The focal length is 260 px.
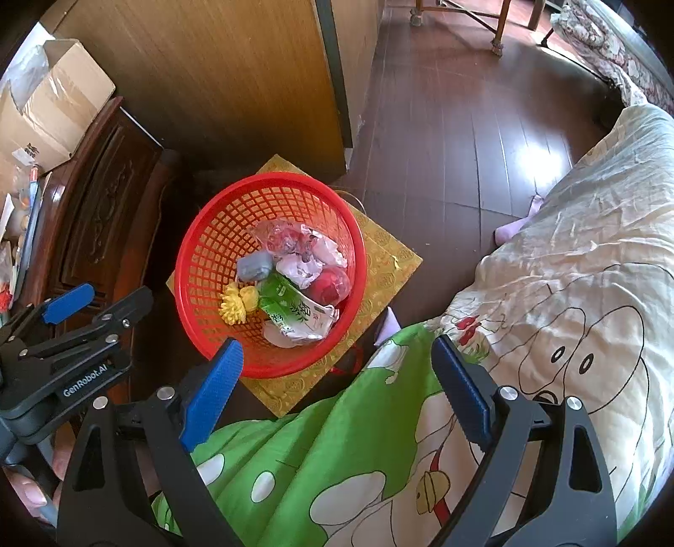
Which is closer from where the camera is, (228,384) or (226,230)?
(228,384)

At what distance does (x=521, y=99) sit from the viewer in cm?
63.5

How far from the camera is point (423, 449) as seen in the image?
142 mm

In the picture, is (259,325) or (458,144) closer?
(259,325)

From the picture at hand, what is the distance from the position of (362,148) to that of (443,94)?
1.252 ft

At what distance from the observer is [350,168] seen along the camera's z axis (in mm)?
647

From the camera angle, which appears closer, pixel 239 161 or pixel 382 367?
pixel 382 367

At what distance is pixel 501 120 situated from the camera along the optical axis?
624 mm

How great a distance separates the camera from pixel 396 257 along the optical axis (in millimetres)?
412

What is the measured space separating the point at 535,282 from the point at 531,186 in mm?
587

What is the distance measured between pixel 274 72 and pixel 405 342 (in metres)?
0.497

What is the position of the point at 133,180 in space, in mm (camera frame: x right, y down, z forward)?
(-433, -189, 401)

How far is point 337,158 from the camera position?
578 millimetres

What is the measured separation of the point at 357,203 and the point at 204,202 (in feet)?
1.460

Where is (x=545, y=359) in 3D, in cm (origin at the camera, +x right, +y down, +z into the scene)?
(11.2, 4.9, 10.1)

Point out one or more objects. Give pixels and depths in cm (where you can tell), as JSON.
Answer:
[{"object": "yellow pom flower", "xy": [235, 307], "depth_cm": 30.5}, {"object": "gold patterned box", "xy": [387, 260], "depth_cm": 41.2}, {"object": "red mesh basket", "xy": [269, 178]}, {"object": "grey wad", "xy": [254, 267], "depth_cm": 32.1}]

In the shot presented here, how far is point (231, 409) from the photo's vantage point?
0.555m

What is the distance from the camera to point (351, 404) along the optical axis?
27.7 cm
